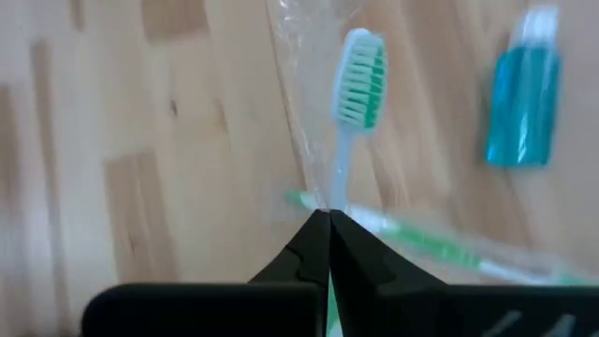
Query: If you measured straight from pixel column 215, row 211 to pixel column 506, row 63 with a ruler, what would you get in cm? Tell me briefly.
Result: ~19.9 centimetres
Query: If you measured straight from pixel column 218, row 30 to pixel column 542, row 48 with a ruler, what would you get in cm? Tell me briefly.
Result: ~20.0 centimetres
Query: If you measured straight from pixel column 67, row 216 to pixel column 98, row 46 with a ruler, what would you get in cm? Tell me briefly.
Result: ~12.3 centimetres
Query: Is pixel column 506, row 63 more in the foreground than pixel column 98, row 46?
Result: Yes.
